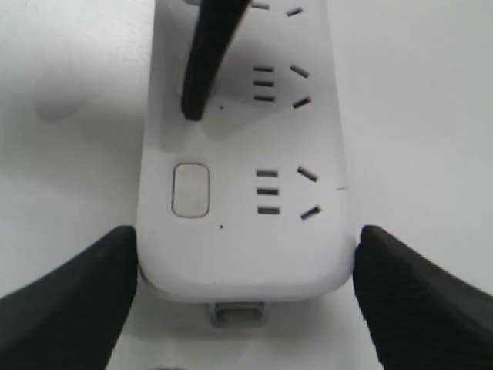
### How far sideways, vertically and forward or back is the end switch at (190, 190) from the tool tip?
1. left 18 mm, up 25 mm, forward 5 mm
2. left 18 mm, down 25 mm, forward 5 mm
1

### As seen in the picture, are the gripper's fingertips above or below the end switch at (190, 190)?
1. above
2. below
2

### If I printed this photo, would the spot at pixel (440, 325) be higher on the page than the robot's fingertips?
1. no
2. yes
1

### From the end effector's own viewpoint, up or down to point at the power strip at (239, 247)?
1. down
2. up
2

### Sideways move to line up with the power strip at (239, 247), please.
Left 3 mm.

